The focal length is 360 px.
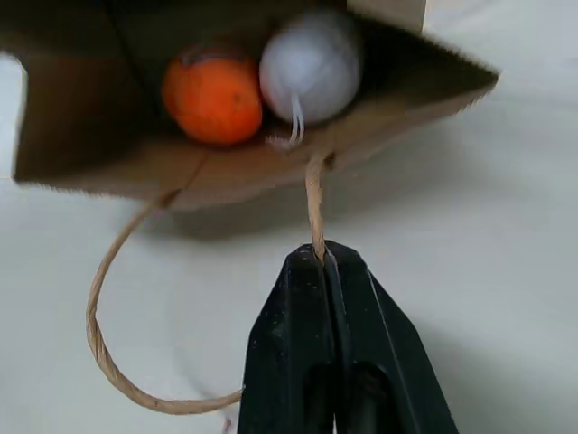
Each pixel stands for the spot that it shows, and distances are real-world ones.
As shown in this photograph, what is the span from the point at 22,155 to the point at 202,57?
0.101m

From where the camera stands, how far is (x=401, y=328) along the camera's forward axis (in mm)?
64

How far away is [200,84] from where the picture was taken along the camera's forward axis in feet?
0.629

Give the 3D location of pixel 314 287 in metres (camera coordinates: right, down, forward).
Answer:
(0.006, 0.014, 0.071)

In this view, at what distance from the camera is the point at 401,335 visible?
63mm

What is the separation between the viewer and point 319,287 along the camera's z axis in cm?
7.1

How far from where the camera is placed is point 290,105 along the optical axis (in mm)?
185

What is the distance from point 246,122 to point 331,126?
1.87 inches

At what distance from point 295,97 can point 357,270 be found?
0.130 meters

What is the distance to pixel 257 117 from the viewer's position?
7.90 inches

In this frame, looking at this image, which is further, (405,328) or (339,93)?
(339,93)

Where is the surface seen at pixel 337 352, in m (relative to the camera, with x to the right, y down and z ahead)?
(0.009, 0.023, 0.061)

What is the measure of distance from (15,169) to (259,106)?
0.394ft

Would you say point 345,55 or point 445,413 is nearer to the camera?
point 445,413

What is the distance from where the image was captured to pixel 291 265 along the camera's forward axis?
0.253 feet

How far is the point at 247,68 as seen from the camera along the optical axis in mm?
197

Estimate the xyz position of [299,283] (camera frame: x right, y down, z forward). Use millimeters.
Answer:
(3, 13, 72)

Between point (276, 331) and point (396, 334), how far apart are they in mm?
21

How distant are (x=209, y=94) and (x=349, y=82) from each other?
75 millimetres

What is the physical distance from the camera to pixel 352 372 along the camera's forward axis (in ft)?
0.192

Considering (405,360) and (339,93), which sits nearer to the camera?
(405,360)
